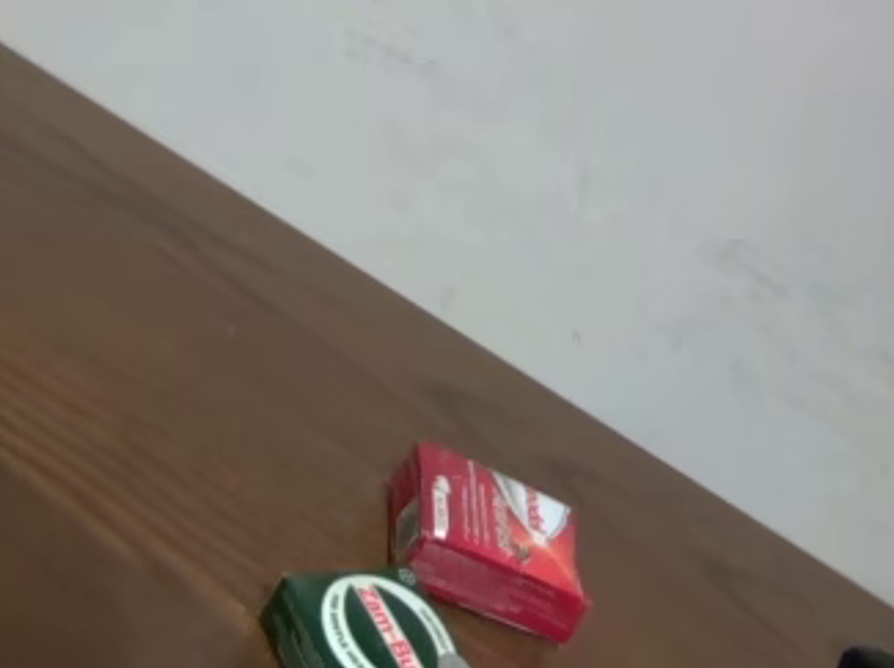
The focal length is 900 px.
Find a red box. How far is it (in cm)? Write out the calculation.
Location: (480, 529)
Edges: (391, 500), (581, 586)
Apparent size = √((581 − 391)² + (586 − 500)²) = 209 px
True size ≈ 9.2 cm
Depth = focal length × true size ÷ apparent size = 900 × 9.2 ÷ 209 = 39.6 cm
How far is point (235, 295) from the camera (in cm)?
52.2
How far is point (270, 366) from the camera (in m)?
0.480
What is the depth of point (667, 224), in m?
0.573
